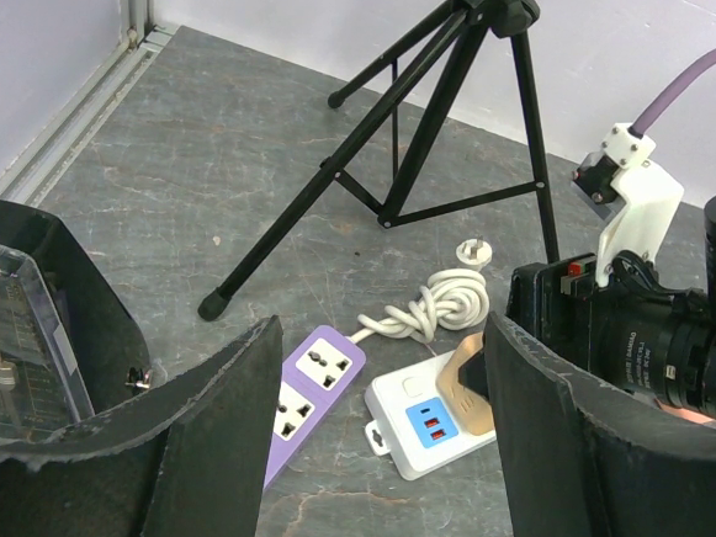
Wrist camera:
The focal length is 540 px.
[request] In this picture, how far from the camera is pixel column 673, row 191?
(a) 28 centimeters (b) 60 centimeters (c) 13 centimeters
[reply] (a) 28 centimeters
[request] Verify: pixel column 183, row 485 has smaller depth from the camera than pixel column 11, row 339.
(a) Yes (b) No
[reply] (a) Yes
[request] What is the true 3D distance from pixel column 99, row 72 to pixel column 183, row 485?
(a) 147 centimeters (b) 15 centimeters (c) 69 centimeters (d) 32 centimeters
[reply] (c) 69 centimeters
